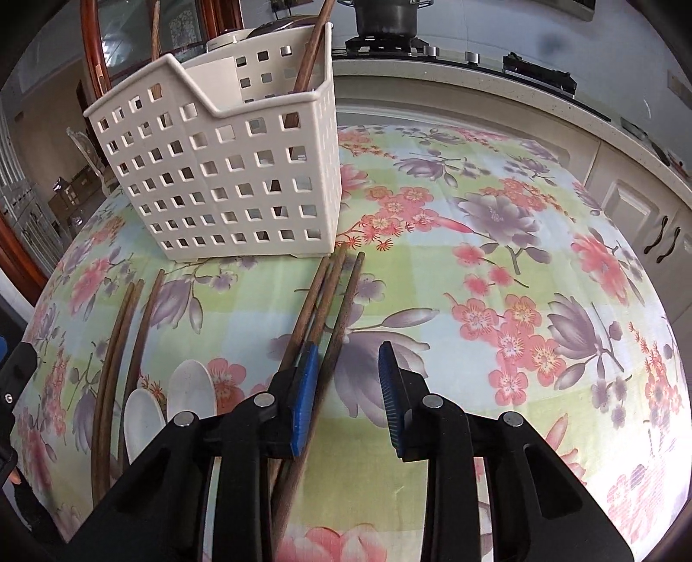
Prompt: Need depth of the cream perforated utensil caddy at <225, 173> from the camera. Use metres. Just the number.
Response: 0.12

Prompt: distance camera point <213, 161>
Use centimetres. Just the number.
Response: 12

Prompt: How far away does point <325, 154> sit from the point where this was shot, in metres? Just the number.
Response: 0.13

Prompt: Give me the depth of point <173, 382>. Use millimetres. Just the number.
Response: 104

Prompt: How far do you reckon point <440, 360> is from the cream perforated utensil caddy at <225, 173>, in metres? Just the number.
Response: 0.15

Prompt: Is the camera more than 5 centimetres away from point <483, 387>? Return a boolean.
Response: true

